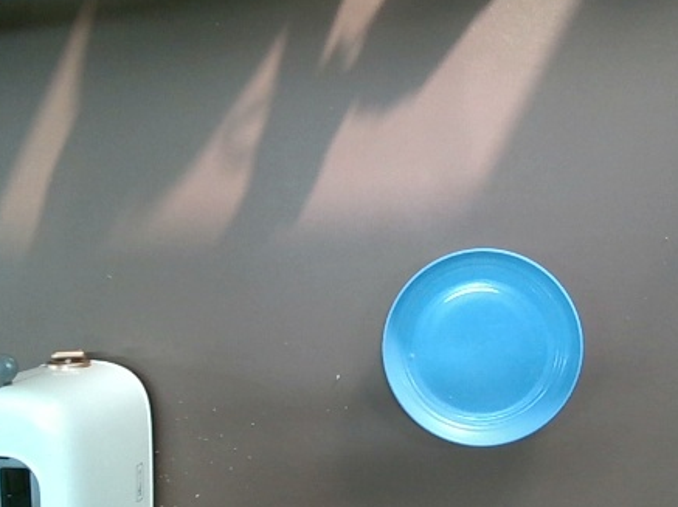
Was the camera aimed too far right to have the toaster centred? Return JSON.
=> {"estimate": "yes"}
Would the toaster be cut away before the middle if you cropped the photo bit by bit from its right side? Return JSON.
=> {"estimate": "no"}
